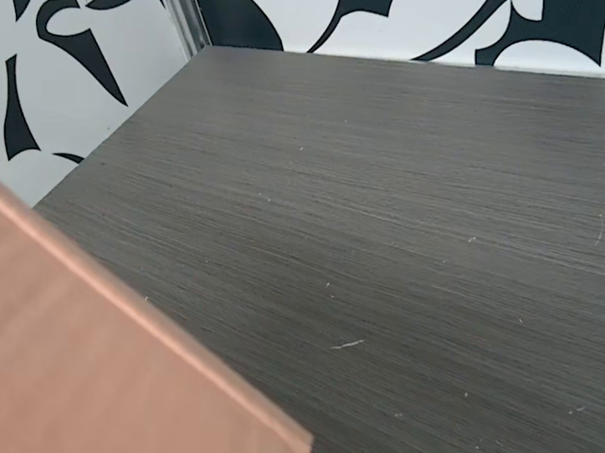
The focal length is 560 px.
Q: What's the distance to the spot at x=280, y=244 from the camera position? Give it in cm.
A: 48.5 centimeters
Q: How far away from the viewer does the spot at x=298, y=207 sit? Give it in cm.
A: 51.4 centimeters
Q: Please tell me the depth of the spot at x=327, y=76 as seen from the camera. Give it in cm.
A: 65.9 centimeters
Q: How far off is the spot at x=280, y=244 from the spot at x=298, y=207? Give it in cm.
A: 4.4 centimeters
Q: How far does the camera sit from the spot at x=458, y=433? Give it in cm.
A: 33.9 centimeters
Q: Say whether the spot at x=299, y=209 sits closer to the lens than the spot at x=198, y=91 does. Answer yes or no.
A: yes
Q: How far off is the spot at x=99, y=198 from whoever took this picture? Give it in cm.
A: 60.5 centimeters
